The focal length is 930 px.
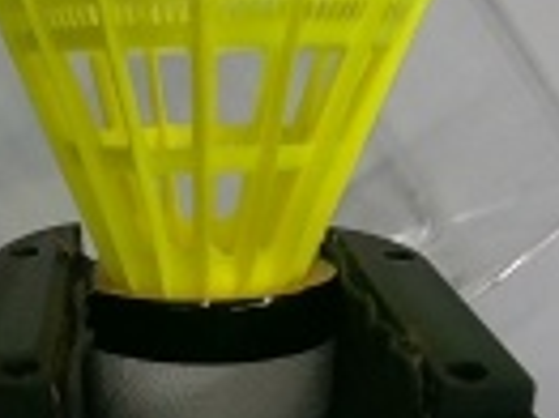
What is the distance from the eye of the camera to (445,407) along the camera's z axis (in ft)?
0.242

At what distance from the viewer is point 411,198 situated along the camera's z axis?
293 millimetres

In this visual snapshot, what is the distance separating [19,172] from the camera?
0.849 ft

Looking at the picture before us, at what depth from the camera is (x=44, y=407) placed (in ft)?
0.232

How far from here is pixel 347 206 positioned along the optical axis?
28.6 centimetres

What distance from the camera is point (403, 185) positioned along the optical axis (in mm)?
292
